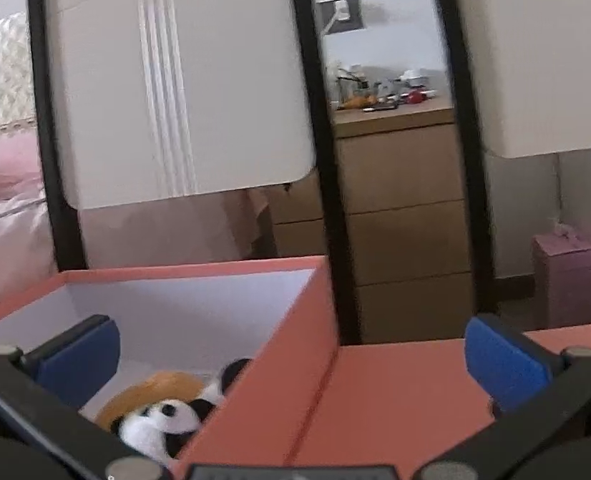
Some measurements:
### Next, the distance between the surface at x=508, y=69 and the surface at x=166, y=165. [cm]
approx. 35.0 cm

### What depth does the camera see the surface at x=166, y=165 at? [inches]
approx. 21.3 in

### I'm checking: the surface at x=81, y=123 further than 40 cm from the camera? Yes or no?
yes

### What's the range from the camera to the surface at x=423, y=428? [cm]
approx. 33.5 cm

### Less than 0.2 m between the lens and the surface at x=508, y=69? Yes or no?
no

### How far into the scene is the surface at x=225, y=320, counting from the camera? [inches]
approx. 20.3 in

